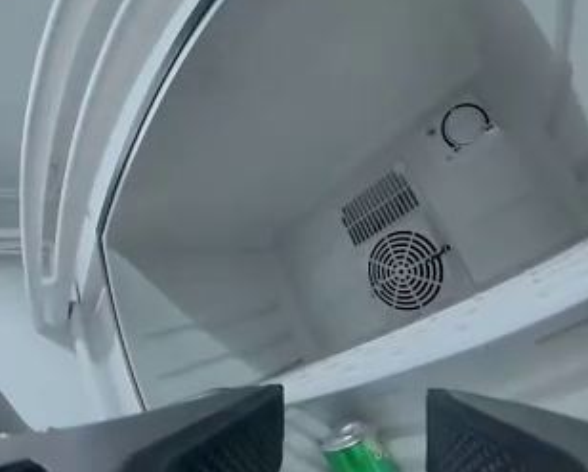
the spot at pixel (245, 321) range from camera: 32.7 cm
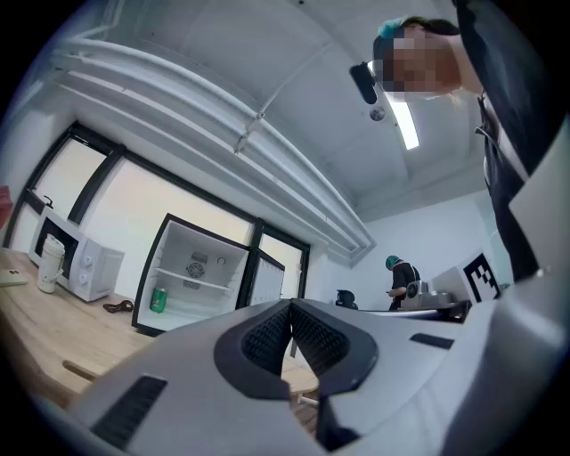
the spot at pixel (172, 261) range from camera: 54.3 cm
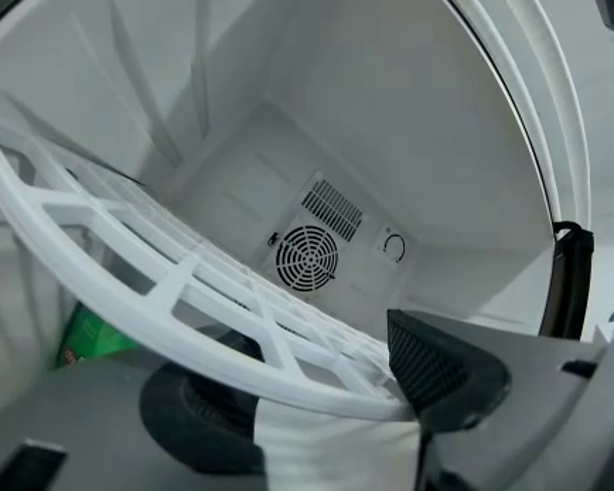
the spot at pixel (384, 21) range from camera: 8.8 cm
